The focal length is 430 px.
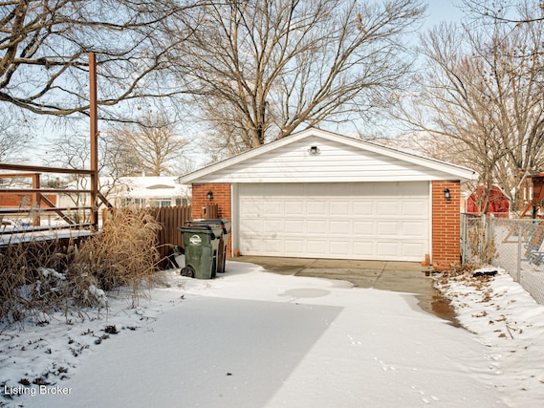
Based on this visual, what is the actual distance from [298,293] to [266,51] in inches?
725

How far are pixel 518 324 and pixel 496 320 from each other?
36 centimetres

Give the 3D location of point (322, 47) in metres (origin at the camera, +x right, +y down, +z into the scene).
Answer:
(2.61, -8.10, 22.46)

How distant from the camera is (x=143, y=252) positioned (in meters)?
7.54

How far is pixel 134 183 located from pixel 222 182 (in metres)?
18.6

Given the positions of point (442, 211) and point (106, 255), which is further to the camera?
point (442, 211)

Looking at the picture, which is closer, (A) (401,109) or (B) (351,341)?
(B) (351,341)

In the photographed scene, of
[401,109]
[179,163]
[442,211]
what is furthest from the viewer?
[179,163]

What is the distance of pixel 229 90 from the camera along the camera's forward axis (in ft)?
62.7

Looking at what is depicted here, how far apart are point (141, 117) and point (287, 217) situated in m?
6.06

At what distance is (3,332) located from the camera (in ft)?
15.3

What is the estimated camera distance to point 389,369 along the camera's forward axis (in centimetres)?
419

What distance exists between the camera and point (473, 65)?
70.5 feet

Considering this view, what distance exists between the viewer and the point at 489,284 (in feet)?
25.9

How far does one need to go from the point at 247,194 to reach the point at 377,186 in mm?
3786

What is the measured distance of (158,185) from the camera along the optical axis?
1226 inches

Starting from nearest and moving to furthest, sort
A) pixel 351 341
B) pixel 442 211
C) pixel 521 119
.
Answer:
pixel 351 341 → pixel 442 211 → pixel 521 119

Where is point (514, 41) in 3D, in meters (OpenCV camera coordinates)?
(10.91, -7.31, 19.56)

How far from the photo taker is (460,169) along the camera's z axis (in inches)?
413

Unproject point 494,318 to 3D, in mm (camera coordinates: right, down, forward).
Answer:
(3013, 1552, 5887)

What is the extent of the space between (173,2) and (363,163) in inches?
240

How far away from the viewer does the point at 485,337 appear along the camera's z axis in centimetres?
525

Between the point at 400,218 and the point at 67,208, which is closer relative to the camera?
the point at 67,208
